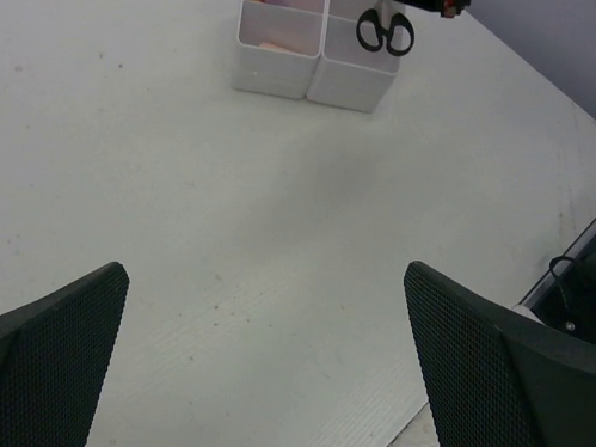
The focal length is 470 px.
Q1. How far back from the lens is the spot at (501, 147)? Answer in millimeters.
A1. Along the camera's viewing axis, the spot at (501, 147) is 615 millimeters out.

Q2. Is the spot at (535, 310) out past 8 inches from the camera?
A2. Yes

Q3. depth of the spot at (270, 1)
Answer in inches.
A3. From the viewpoint of this photo, the spot at (270, 1) is 19.8 inches away.

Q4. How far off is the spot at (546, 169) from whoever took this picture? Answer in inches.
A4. The spot at (546, 169) has a depth from the camera of 24.2 inches.

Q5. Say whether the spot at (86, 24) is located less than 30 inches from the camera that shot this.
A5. Yes

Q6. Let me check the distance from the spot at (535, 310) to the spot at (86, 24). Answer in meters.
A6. The distance of the spot at (535, 310) from the spot at (86, 24) is about 0.612 meters.

